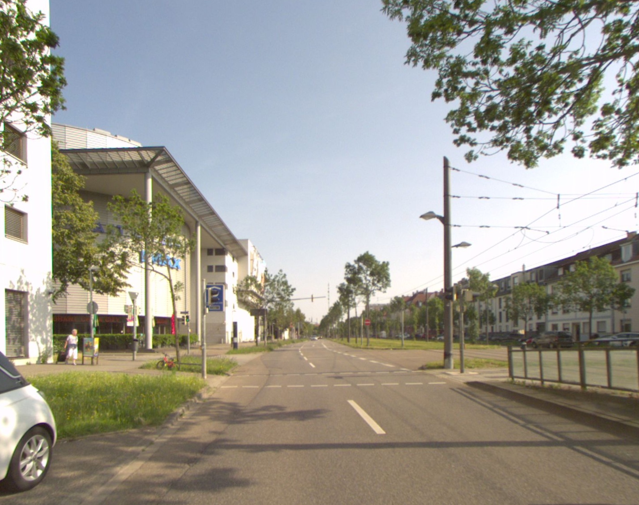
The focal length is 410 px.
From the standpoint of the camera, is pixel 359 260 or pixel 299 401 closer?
pixel 299 401

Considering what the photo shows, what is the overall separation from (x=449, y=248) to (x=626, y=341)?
92.7ft

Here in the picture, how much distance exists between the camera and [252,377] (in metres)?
15.5

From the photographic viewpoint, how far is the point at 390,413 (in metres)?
7.89

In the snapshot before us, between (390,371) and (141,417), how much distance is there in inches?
486

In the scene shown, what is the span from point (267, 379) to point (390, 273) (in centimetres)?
2906

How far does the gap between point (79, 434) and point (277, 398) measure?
508 centimetres

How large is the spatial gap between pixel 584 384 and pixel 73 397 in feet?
33.2

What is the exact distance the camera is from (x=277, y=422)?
7.30 meters

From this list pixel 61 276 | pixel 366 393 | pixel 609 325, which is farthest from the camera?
pixel 609 325

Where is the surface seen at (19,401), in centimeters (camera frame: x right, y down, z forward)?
(-304, 147, 375)

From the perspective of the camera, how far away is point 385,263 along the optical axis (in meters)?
43.9

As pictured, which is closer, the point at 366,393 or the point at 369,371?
the point at 366,393

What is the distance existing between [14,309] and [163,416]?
14023 millimetres

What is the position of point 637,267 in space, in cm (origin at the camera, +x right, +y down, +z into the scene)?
(3676, 202, 4983)

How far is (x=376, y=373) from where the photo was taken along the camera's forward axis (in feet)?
53.2

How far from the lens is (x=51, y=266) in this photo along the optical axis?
19.0 m

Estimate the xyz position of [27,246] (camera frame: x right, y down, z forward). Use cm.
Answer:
(-1282, -28, 1760)

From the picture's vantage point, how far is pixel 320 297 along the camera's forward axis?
46.6 m

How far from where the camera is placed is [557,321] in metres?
64.2

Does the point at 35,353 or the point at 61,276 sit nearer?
the point at 35,353

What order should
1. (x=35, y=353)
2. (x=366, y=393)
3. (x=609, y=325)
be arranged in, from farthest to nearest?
(x=609, y=325) > (x=35, y=353) > (x=366, y=393)

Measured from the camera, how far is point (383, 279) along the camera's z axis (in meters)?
41.6
